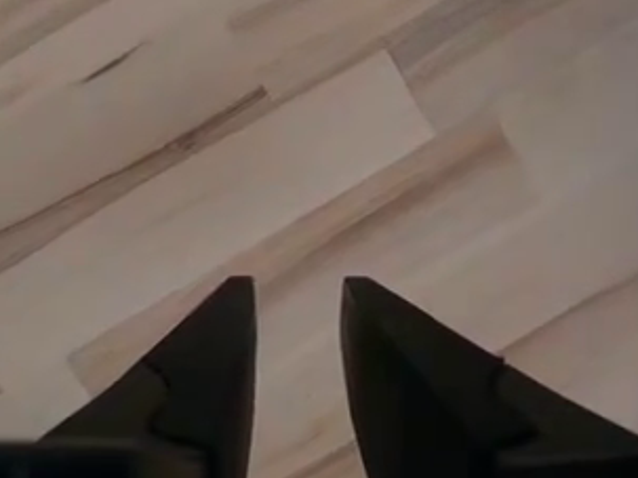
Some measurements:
- Estimate, in the real 3D scene, the distance from the point at (567, 78) to the point at (62, 180). [mm] A rough figure will do. Return JSON.
- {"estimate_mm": 212}
- depth of the point at (268, 417)
[mm] A rough figure will do. Return JSON.
- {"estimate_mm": 290}
- the depth at the point at (62, 180)? [mm] A rough figure will do. Return JSON.
- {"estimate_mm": 261}
- Find the depth of the point at (152, 300). [mm] A rough figure will do. Return JSON.
- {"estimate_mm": 274}
- Work out how far the point at (567, 78) is from the camera's viewpoint. [mm] A rough figure will do. Return JSON.
- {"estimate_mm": 293}
